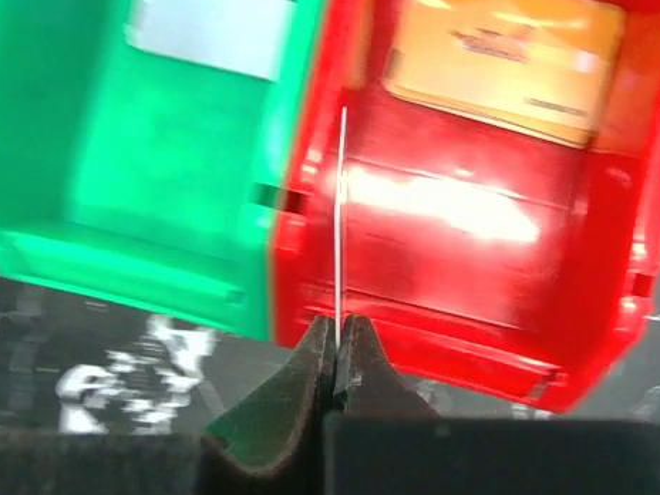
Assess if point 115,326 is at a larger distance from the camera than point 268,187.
yes
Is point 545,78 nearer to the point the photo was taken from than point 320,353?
no
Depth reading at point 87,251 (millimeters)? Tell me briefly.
242 millimeters or so.
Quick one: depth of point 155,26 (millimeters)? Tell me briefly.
The camera is 280 millimeters from point 155,26.
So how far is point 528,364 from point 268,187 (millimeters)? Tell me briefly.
Approximately 116 millimeters.
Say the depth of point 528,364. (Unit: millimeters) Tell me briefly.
Close to 225 millimeters.
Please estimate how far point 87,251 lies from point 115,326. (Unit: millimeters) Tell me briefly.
Somewhere around 59 millimeters.
